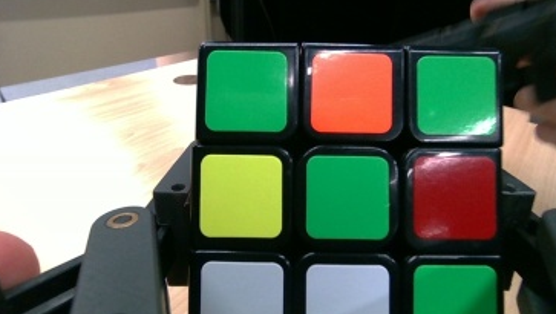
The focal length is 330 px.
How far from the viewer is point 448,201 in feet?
0.224

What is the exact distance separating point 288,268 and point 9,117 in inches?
17.22

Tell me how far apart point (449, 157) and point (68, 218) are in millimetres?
263

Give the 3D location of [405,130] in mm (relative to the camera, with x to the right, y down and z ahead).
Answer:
(28, -6, 72)

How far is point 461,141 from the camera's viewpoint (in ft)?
0.230

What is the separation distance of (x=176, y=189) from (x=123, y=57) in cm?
171.3

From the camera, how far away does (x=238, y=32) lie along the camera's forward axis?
1.523 m

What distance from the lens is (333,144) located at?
0.235 ft

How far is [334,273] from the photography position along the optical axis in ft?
0.229

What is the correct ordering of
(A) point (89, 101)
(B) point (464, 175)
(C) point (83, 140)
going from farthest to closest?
(A) point (89, 101) > (C) point (83, 140) > (B) point (464, 175)

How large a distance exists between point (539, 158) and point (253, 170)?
0.392 meters

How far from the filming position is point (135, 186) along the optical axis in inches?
11.08

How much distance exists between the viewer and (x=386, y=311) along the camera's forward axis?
68mm

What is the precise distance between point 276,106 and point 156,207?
36 mm

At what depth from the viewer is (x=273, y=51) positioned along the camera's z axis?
0.071 m

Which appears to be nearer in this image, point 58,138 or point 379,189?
point 379,189

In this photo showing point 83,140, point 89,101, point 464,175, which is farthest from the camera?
point 89,101

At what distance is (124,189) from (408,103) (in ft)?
0.851

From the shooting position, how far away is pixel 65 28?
1.346 meters

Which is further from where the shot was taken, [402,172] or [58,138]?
[58,138]

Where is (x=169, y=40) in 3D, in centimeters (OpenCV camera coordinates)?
(-55.7, -59.9, 171.6)

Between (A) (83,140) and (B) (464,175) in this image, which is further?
(A) (83,140)

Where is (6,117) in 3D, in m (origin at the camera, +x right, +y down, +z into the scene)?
(-0.303, -0.045, 0.380)
